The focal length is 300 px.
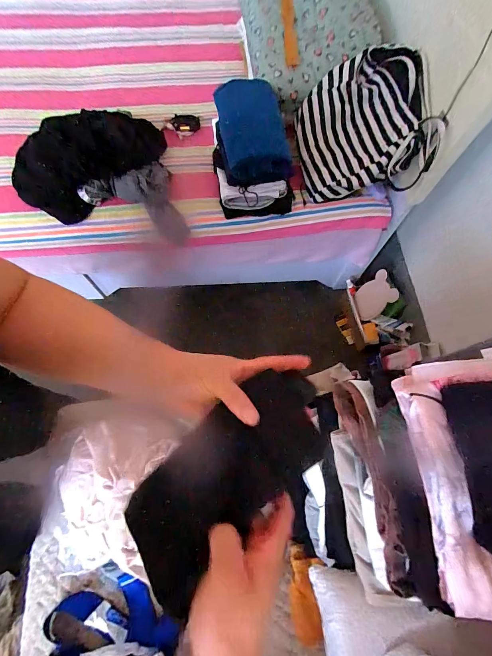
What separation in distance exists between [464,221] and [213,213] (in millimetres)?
703

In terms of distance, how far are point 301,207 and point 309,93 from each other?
12.59 inches

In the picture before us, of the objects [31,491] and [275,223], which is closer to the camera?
[31,491]

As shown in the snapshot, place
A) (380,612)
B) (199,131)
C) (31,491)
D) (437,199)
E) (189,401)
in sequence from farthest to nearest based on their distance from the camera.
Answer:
(199,131) → (437,199) → (31,491) → (380,612) → (189,401)

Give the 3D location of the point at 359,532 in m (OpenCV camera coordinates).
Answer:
(0.169, 0.303, 0.443)

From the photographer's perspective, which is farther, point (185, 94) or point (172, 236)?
point (185, 94)

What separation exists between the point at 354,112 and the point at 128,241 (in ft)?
2.436

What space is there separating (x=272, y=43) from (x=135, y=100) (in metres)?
0.470

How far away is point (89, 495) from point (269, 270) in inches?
33.03

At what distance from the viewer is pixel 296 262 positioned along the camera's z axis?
3.456ft

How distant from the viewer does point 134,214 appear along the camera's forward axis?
848 mm

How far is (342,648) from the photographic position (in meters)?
0.414

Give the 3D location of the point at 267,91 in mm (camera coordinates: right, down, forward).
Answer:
(53, -575, 728)

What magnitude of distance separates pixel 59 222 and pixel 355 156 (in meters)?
0.817

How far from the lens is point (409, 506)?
385mm

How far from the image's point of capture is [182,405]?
12.09 inches

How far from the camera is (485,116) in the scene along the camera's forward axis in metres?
0.619

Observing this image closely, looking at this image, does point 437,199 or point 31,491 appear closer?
point 31,491

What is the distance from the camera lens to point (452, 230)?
0.866 meters

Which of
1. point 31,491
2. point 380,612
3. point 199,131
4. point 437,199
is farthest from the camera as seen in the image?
point 199,131

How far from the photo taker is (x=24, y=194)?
801 millimetres

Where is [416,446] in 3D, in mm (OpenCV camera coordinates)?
(209, 145, 366)

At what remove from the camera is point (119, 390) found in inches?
12.59
